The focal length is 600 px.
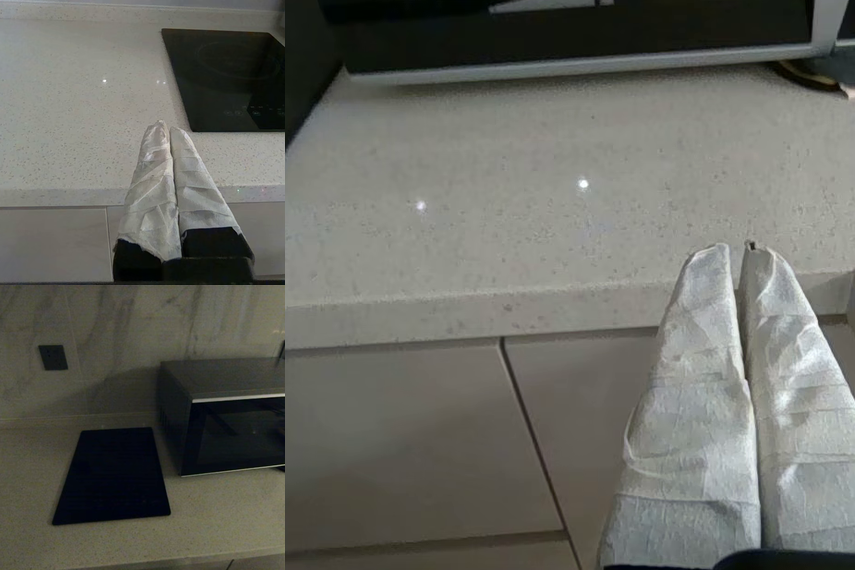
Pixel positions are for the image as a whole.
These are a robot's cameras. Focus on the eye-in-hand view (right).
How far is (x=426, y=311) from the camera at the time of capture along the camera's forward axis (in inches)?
13.75

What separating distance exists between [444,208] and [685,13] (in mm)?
227

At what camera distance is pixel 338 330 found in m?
0.361

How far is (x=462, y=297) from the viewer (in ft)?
1.128

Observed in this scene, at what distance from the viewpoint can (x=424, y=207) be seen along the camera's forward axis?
1.361 ft

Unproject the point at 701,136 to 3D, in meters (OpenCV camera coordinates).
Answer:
(0.099, -0.112, 0.442)

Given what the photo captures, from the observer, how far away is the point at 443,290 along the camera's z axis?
1.163 feet

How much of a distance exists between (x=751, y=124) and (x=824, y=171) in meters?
0.077

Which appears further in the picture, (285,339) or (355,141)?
(355,141)

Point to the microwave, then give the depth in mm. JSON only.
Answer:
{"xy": [580, 19], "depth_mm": 444}

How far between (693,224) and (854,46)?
228 mm

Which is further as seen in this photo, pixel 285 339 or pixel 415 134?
pixel 415 134

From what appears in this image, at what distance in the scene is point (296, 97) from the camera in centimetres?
51.6

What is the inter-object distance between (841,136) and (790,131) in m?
0.039

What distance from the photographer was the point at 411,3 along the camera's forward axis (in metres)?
0.439

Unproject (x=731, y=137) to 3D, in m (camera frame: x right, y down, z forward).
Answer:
(0.121, -0.111, 0.436)

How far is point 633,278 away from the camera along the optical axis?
344 mm
